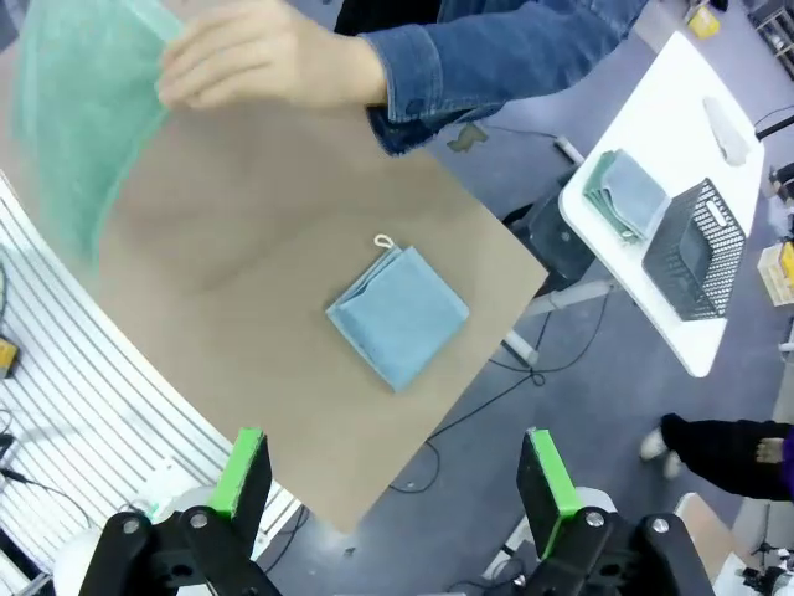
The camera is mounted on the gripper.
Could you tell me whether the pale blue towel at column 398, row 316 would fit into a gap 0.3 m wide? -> yes
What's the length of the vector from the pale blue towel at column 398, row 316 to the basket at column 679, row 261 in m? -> 0.617 m
